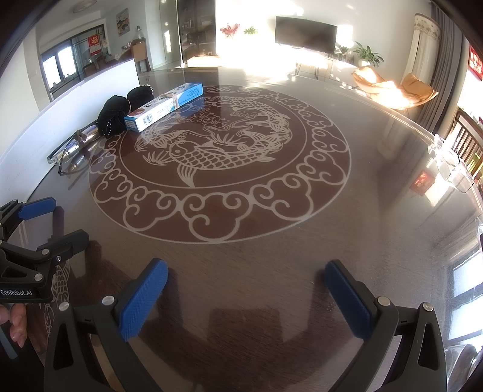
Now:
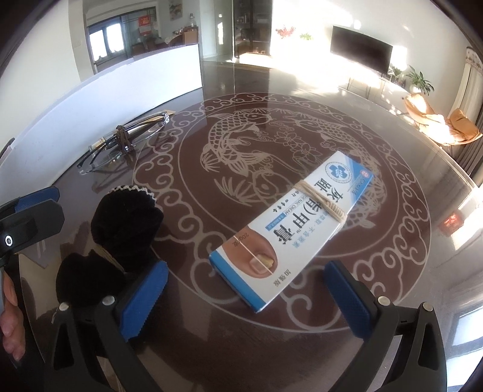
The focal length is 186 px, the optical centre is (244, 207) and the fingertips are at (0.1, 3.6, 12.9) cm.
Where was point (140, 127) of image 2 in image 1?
[93, 136]
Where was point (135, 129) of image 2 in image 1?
[90, 138]
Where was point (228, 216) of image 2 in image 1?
[150, 175]
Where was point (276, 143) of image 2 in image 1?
[191, 121]
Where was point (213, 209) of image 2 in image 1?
[143, 174]
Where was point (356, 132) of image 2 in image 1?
[269, 100]
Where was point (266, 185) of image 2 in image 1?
[178, 150]
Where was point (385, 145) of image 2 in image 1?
[301, 104]
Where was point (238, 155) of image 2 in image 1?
[161, 136]
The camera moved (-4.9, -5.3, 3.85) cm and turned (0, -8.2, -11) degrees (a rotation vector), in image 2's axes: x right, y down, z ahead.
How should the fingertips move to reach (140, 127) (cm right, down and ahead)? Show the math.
In image 1: (93, 136)
Lens distortion: too large to triangulate
Estimated depth: about 19.9 cm
Right of the camera: about -13.5 cm
Down from the camera: about -10.4 cm
Offset = (right, down, depth) - fingertips = (-13.5, -10.4, 19.9) - (0.1, 3.6, 12.9) = (-13.6, -14.0, 7.0) cm
If I closed now, would that point be between the fingertips? no
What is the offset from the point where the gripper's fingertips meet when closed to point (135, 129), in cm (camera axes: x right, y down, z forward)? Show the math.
In image 1: (90, 138)
Lens distortion: too large to triangulate
Estimated depth: about 19.2 cm
Right of the camera: about -13.9 cm
Down from the camera: about -9.8 cm
Offset = (right, down, depth) - fingertips = (-13.9, -9.8, 19.2) - (0.1, 3.6, 12.9) = (-14.0, -13.4, 6.3) cm
If I closed now, would that point be between the fingertips? no
